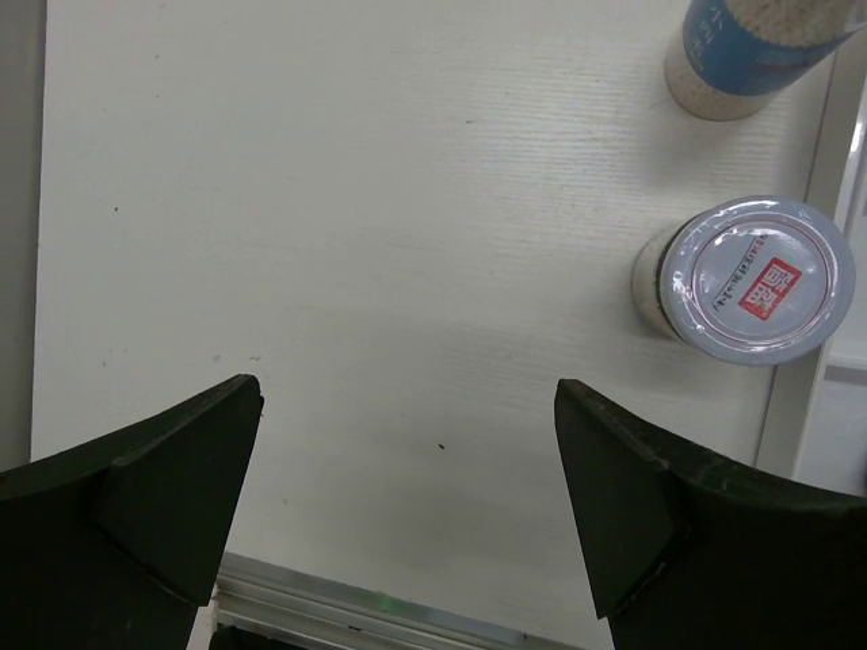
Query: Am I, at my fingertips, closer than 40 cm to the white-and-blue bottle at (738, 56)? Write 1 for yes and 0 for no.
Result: 1
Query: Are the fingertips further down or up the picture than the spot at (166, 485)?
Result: up
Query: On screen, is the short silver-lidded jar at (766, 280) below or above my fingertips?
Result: above
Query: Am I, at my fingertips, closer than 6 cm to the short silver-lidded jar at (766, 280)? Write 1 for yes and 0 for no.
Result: 0
